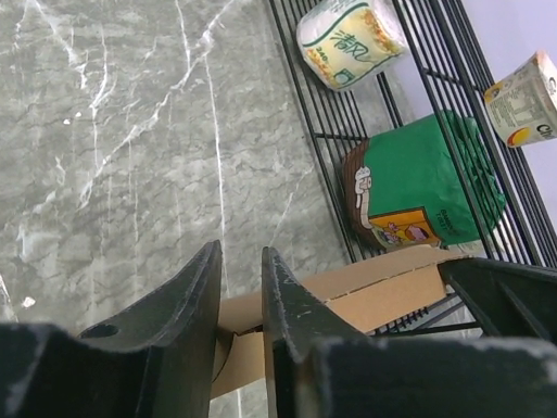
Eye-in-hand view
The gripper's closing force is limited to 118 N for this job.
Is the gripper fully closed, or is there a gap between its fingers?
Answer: Open, with a gap
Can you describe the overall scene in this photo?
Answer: A dark gripper is at the bottom of the view, near a tan, cardboard-like object, above a grey floor with white marble-like veins. On the right is a black wire rack with packaged goods, including a green package and light-coloured containers with printed labels.
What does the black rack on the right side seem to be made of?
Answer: Metal wire
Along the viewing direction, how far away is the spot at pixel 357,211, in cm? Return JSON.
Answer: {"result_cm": 42.1}
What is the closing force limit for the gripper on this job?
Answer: The closing force limit is 118 N.
